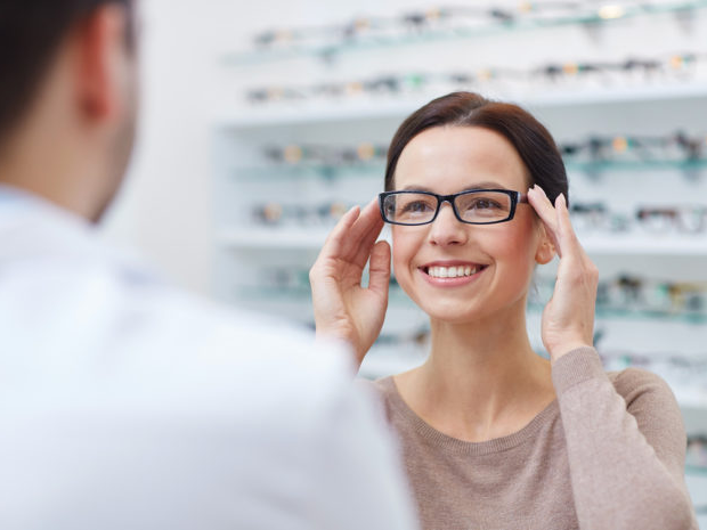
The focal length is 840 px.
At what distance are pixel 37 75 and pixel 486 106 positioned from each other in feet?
3.45

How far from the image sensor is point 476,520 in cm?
126

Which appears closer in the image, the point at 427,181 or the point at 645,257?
the point at 427,181

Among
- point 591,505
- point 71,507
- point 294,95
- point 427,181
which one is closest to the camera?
point 71,507

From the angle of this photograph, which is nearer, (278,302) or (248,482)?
(248,482)

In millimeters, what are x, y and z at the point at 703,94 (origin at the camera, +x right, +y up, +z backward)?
(1083, 530, -2629)

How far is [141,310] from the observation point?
0.49 m

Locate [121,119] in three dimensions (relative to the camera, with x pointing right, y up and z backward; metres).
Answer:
(-0.16, 0.10, -0.56)

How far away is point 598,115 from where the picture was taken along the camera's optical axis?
3.07 meters

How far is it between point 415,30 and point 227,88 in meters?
1.02

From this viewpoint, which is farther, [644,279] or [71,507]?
[644,279]

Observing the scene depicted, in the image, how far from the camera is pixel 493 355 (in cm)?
142

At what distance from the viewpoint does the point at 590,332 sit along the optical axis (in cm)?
133

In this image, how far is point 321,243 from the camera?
3353 mm

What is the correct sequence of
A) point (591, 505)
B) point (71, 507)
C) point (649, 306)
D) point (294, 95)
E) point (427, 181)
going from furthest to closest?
1. point (294, 95)
2. point (649, 306)
3. point (427, 181)
4. point (591, 505)
5. point (71, 507)

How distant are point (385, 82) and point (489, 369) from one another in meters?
2.10

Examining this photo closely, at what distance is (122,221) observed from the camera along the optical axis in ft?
11.4

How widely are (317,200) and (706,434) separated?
71.9 inches

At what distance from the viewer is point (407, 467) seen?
1340mm

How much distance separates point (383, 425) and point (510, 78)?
214cm

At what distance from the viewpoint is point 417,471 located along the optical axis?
4.37 ft

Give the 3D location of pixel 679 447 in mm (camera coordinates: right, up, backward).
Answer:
(479, -268, -1246)

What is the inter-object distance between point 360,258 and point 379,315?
0.41 ft
